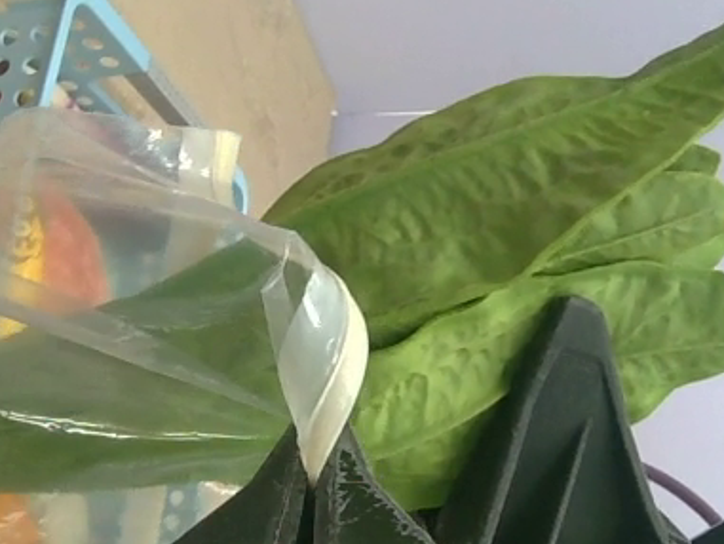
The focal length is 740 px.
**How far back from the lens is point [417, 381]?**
7.0 inches

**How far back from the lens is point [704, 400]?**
32.2 inches

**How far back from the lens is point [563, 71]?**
36.2 inches

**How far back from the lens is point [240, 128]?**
27.4 inches

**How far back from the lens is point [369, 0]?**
32.8 inches

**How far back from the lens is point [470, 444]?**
7.8 inches

